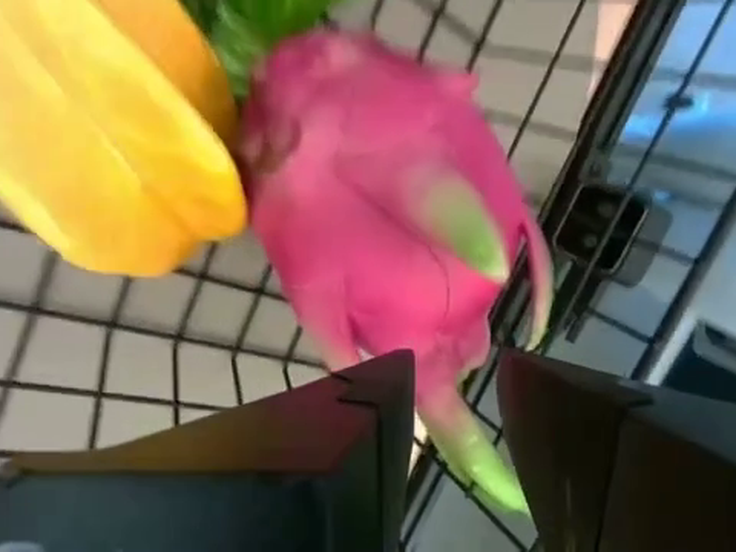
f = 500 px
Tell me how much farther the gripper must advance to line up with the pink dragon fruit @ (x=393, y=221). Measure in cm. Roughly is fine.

4 cm or so.

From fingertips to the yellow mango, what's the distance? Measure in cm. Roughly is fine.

I estimate 11 cm.

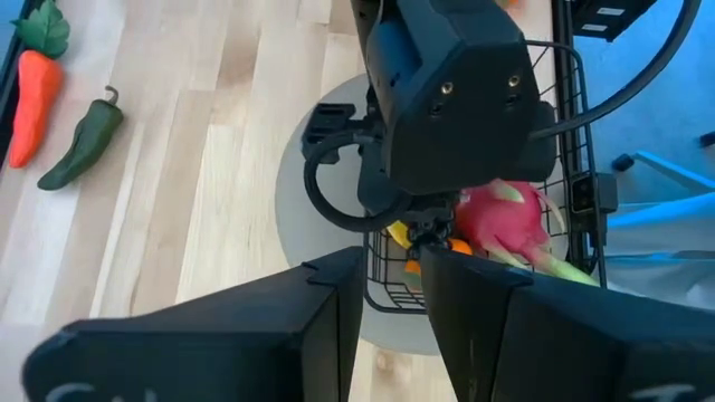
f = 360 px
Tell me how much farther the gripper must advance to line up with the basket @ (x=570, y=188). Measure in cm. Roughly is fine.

35 cm or so.

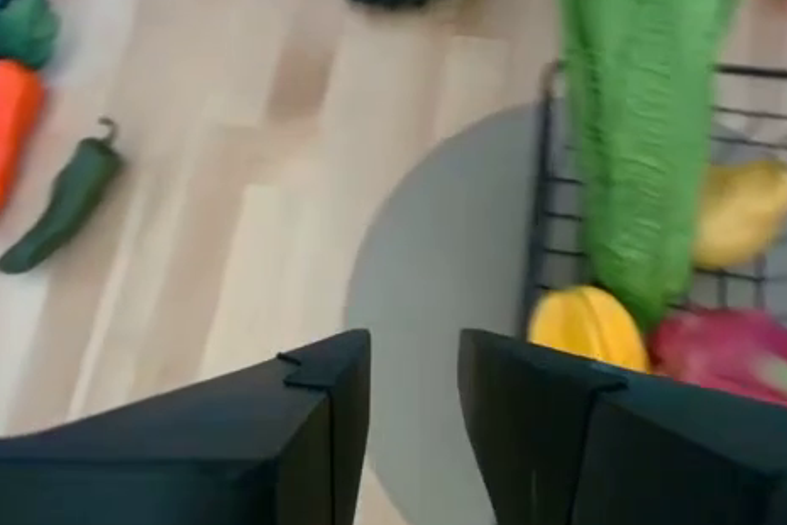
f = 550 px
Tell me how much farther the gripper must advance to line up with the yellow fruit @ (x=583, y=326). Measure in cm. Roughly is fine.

21 cm or so.

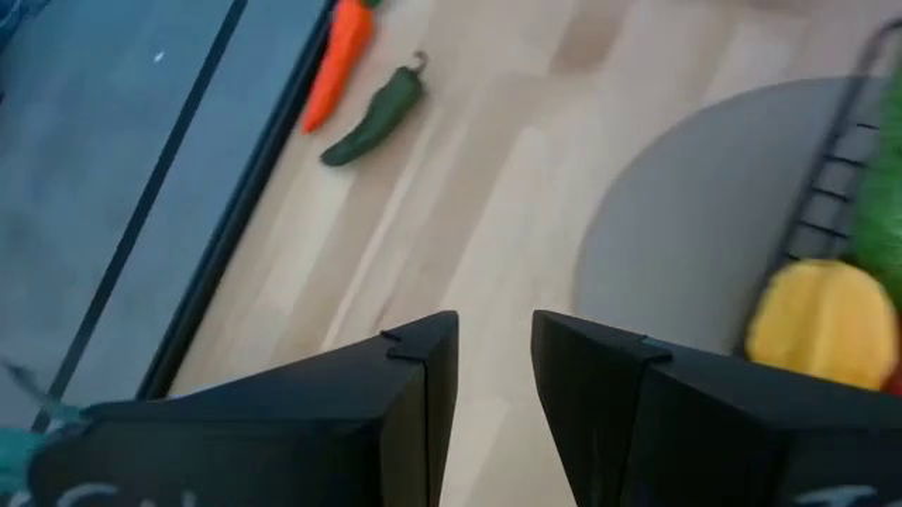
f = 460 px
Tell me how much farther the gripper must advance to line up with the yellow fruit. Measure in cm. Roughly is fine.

16 cm or so.

